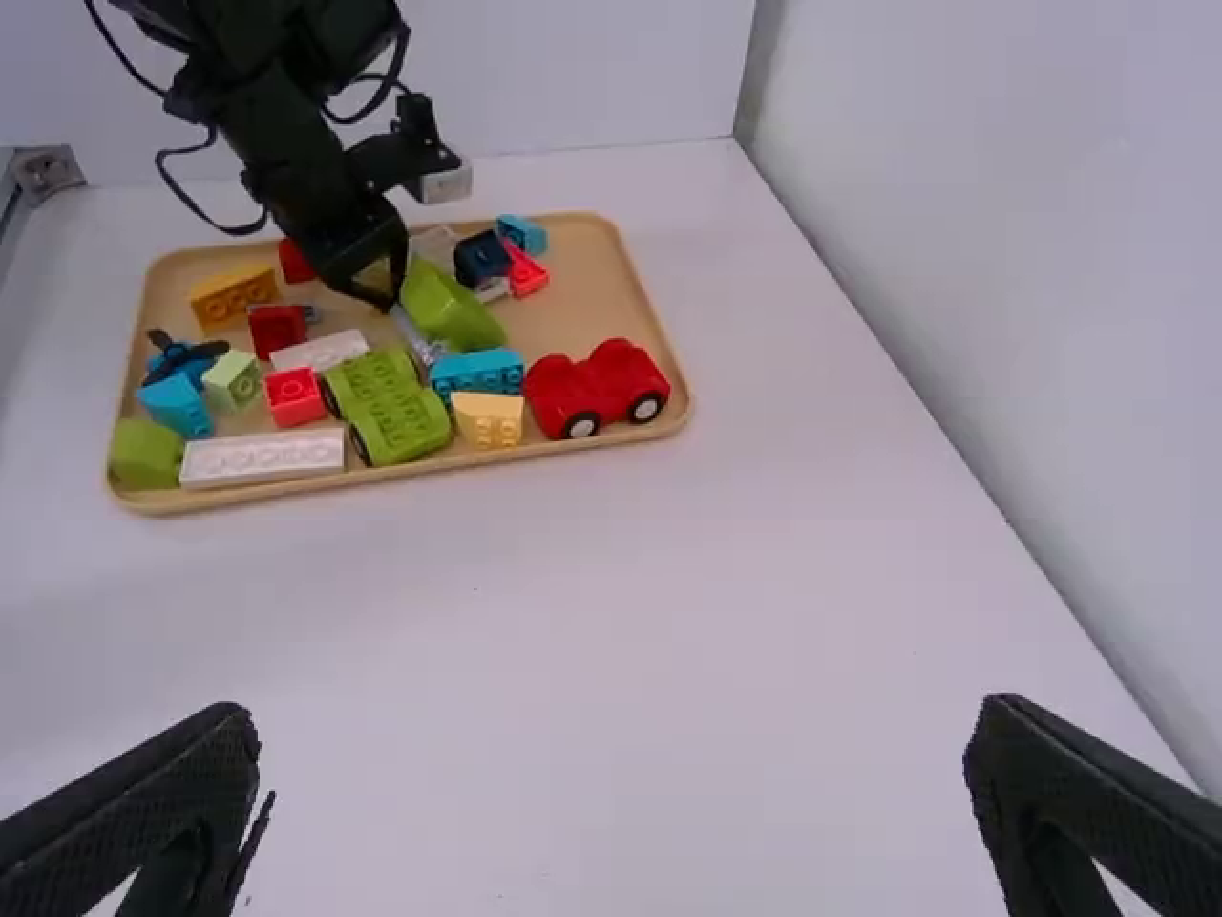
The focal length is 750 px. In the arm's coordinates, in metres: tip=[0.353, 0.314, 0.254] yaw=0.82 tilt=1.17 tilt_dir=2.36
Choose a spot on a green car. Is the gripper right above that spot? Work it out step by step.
Green car: at (396, 419)
Where the gripper would land: below the image
Error right in the image ~ -0.122 m
Error up in the image ~ 0.302 m
Image right, in the arm's axes = (cos(yaw), sin(yaw)) = (cos(0.82), sin(0.82)) = (0.682, 0.731)
Image up, in the arm's axes = (-sin(yaw), cos(yaw)) = (-0.731, 0.682)
Move = error right * image right + error up * image up = -0.122 * (0.682, 0.731) + 0.302 * (-0.731, 0.682) = (-0.304, 0.117) m
Goal = tip + move = (0.353, 0.314) + (-0.304, 0.117) = (0.049, 0.431) m
Length of the move = sqrt((-0.304)**2 + 0.117**2) = 0.326 m
Lined up (within 0.02 m)? 0.326 >= 0.02, so no
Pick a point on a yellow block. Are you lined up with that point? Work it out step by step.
Yellow block: at (489, 419)
Where the gripper would land: below the image
Error right in the image ~ -0.062 m
Error up in the image ~ 0.302 m
Image right, in the arm's axes = (cos(yaw), sin(yaw)) = (cos(0.82), sin(0.82)) = (0.682, 0.731)
Image up, in the arm's axes = (-sin(yaw), cos(yaw)) = (-0.731, 0.682)
Move = error right * image right + error up * image up = -0.062 * (0.682, 0.731) + 0.302 * (-0.731, 0.682) = (-0.263, 0.161) m
Goal = tip + move = (0.353, 0.314) + (-0.263, 0.161) = (0.090, 0.475) m
Length of the move = sqrt((-0.263)**2 + 0.161**2) = 0.308 m
Lined up (within 0.02 m)? 0.308 >= 0.02, so no
